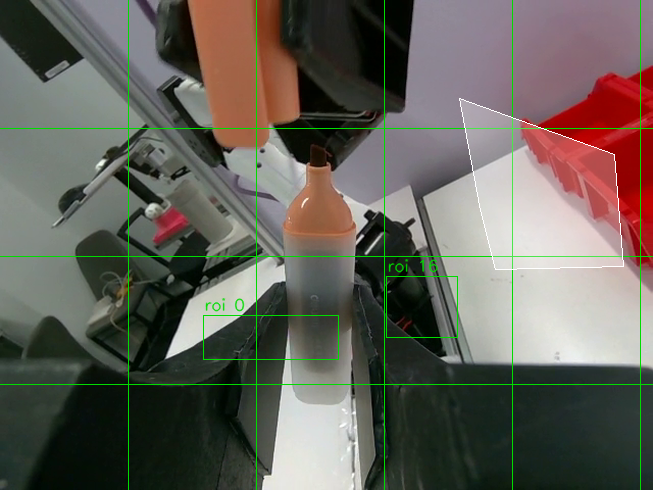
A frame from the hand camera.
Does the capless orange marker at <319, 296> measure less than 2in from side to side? Yes.
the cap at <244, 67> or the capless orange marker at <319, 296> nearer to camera cap
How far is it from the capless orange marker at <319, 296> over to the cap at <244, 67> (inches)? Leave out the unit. 3.0
